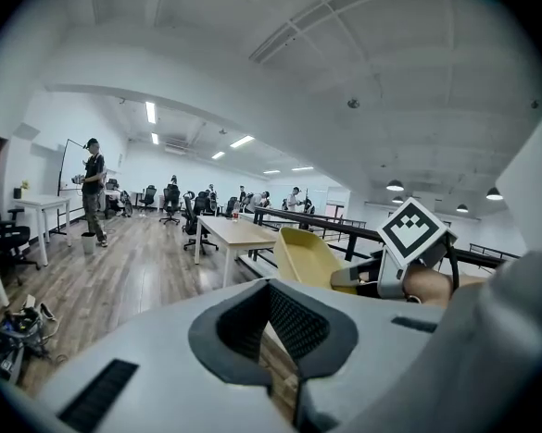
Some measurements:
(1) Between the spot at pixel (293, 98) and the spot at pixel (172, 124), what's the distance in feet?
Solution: ~14.5 ft
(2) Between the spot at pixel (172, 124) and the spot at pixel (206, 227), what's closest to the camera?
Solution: The spot at pixel (206, 227)
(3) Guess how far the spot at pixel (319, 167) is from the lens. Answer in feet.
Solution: ~10.3 ft
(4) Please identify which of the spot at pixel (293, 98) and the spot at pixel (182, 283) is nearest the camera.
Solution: The spot at pixel (182, 283)
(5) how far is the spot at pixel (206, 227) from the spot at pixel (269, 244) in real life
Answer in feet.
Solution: ~2.6 ft
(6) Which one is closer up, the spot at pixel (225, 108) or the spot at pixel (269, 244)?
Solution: The spot at pixel (269, 244)
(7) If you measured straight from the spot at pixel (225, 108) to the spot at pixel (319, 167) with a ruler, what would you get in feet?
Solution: ~7.9 ft
